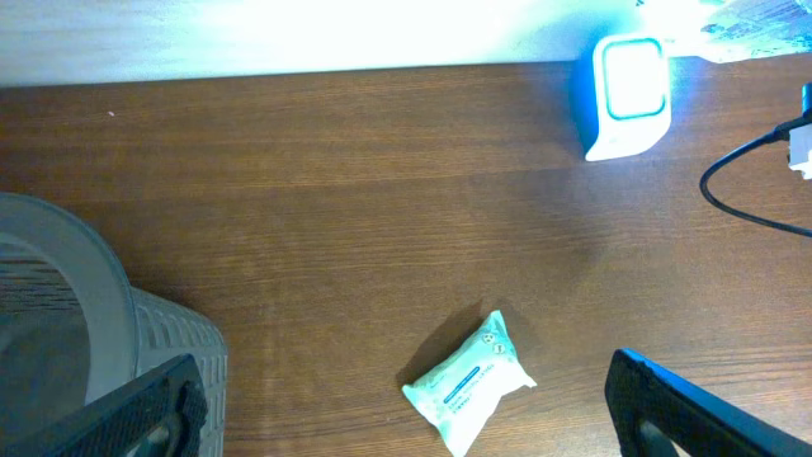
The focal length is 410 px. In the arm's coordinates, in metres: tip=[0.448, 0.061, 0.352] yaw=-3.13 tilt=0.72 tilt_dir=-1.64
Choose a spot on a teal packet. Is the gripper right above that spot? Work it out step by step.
Teal packet: at (454, 395)
Going straight down, the gripper lands at: (382, 347)
Offset right in the image: about 0.074 m
Offset up in the image: about -0.046 m
Image right, in the arm's axes = (cos(yaw), sin(yaw)) = (cos(-3.13), sin(-3.13)) = (-1.000, -0.012)
Image up, in the arm's axes = (-sin(yaw), cos(yaw)) = (0.012, -1.000)
Move = offset right * image right + offset up * image up = 0.074 * (-1.000, -0.012) + (-0.046) * (0.012, -1.000) = (-0.075, 0.045) m
Target = tip + move = (0.448, 0.061) + (-0.075, 0.045) = (0.373, 0.106) m
Distance to move = sqrt((-0.075)^2 + 0.045^2) = 0.087 m
Lined up (within 0.02 m)? 0.087 >= 0.02, so no
